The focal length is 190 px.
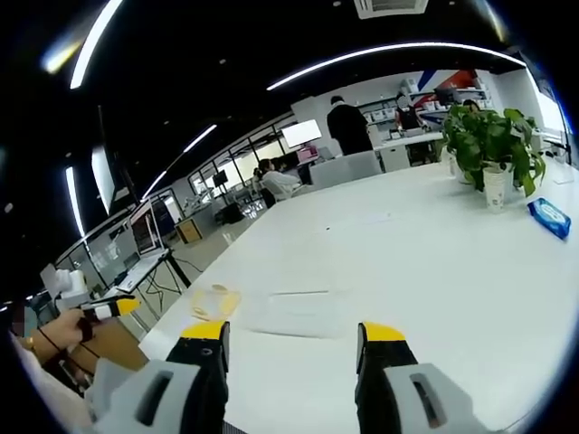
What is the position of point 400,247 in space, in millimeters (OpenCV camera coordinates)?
(249, 36, 381)

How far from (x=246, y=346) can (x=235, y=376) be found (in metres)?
0.066

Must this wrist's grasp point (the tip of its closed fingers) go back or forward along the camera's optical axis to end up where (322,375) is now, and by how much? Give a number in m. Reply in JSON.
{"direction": "forward", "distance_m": 0.074}

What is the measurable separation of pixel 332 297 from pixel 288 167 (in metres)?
4.925

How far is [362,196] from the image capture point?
77.4 cm

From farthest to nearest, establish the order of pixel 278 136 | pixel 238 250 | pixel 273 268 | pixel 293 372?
pixel 278 136, pixel 238 250, pixel 273 268, pixel 293 372

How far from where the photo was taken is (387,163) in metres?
2.451

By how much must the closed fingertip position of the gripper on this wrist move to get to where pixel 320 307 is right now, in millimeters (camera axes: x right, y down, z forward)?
(44, 85, 201)

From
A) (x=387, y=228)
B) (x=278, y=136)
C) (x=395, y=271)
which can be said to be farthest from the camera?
(x=278, y=136)

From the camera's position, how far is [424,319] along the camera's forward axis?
20.5 centimetres

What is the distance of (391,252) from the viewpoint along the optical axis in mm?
378

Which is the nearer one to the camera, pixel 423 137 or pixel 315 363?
pixel 315 363

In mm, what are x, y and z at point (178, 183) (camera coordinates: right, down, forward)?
(-3616, -1570, 5255)

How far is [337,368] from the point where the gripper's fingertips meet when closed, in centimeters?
16.0

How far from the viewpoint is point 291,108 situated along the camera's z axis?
14.717 ft

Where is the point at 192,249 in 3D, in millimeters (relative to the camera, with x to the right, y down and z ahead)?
(-2312, 412, 4049)

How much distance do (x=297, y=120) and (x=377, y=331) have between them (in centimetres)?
548.1

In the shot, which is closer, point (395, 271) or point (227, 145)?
point (395, 271)

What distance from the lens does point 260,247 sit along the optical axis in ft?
2.349

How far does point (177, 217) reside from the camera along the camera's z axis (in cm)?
534.3

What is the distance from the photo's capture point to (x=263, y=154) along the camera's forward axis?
5360 mm

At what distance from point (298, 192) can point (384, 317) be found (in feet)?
7.885

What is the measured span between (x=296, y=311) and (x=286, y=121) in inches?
218.99

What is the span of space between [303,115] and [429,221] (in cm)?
513.6

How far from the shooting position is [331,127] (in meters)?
2.150

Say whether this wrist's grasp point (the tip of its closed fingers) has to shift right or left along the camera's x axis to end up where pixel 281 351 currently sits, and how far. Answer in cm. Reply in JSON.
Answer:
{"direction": "left", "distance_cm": 2.6}

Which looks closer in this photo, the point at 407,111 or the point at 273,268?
the point at 273,268
